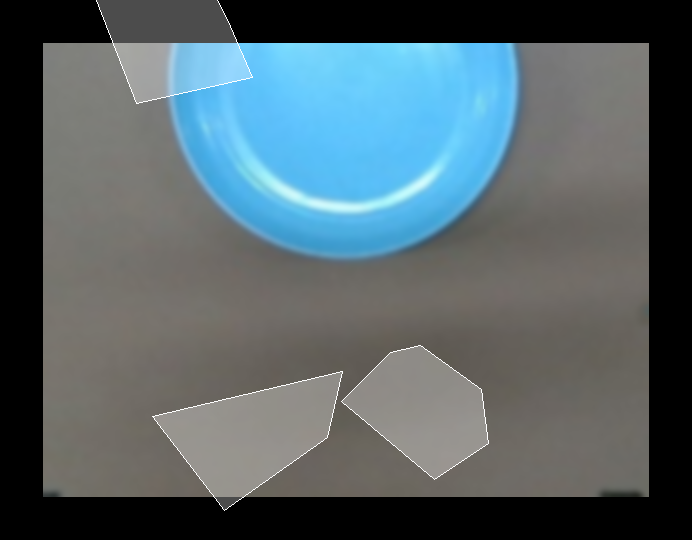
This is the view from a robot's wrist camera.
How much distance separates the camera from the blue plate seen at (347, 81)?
0.521 meters.
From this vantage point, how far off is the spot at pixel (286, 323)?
0.567 meters.
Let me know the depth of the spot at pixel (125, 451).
0.598 meters.
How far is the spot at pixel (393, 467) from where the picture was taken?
0.586 meters.
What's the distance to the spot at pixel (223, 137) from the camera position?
0.530 meters.
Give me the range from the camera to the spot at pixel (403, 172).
0.531 meters.
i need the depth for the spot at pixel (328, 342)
0.568 meters.
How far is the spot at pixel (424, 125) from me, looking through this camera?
0.523 meters.
